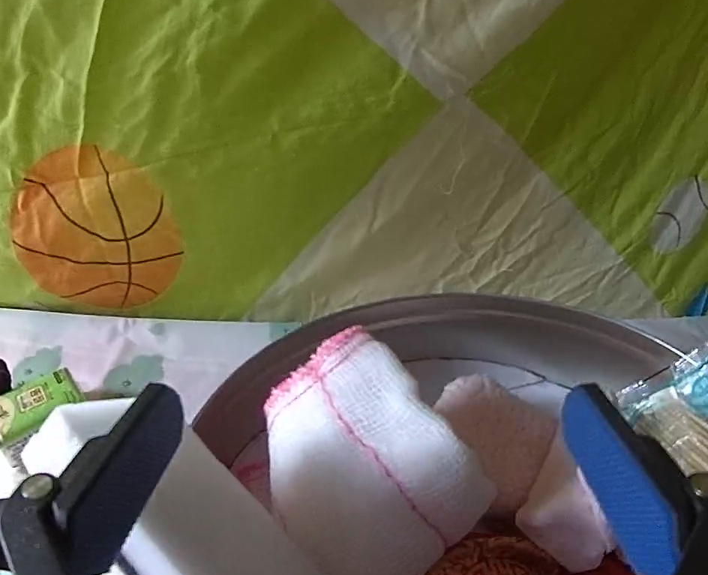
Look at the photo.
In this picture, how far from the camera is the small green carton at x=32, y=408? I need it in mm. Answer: 222 mm
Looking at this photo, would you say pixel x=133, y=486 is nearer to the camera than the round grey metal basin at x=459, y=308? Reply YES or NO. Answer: YES
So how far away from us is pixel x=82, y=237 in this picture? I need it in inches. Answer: 11.3 in
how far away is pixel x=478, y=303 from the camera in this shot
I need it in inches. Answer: 10.5 in
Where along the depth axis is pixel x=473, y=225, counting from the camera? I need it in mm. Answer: 322 mm
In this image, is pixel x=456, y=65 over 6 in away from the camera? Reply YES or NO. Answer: YES
